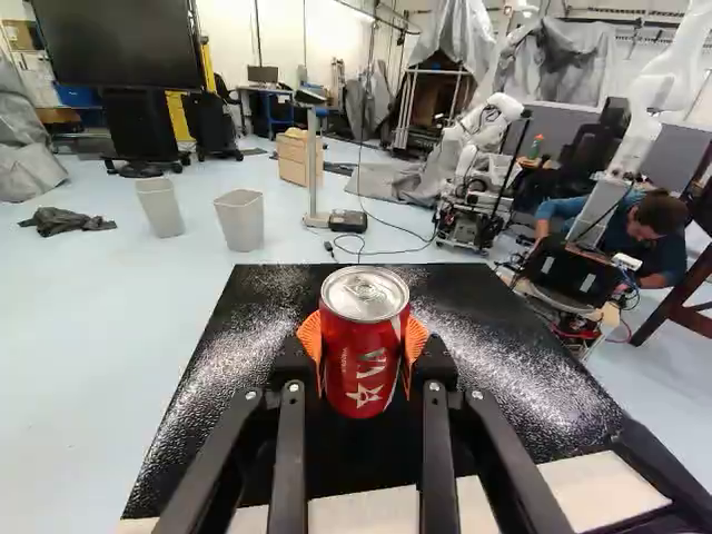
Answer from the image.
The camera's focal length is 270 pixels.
What's the distance from my viewpoint to the red can at (x=363, y=361), in m? No need to be exact. Reply in plain English.
Answer:
It's about 0.2 metres away.
Estimate depth: the spot at (x=189, y=149). (in m) No need to be exact. Reply in plain English.
Answer:
3.9 metres from the camera.
Estimate the camera's range to the spot at (x=597, y=392). (in m) No need to be exact. Reply in plain English.
Answer:
Maybe 0.3 metres.
At what distance from the camera does the spot at (x=77, y=128) appear, in m? No need to be exact. Reply in plain English.
Answer:
Roughly 3.8 metres from the viewpoint.
Okay, the spot at (x=128, y=145) versus the spot at (x=220, y=76): which one's closer to the camera? Reply in plain English.
Answer:
The spot at (x=128, y=145) is in front.
Not the pixel distance, the real one: how far is the spot at (x=189, y=149) from the red can at (x=363, y=361), in m? No need to be exact. Reply in plain English.
Answer:
Roughly 5.0 metres.
what depth is the spot at (x=550, y=114) at
(in m) No need to be exact. Reply in plain English.
Answer:
Depth: 2.7 metres.
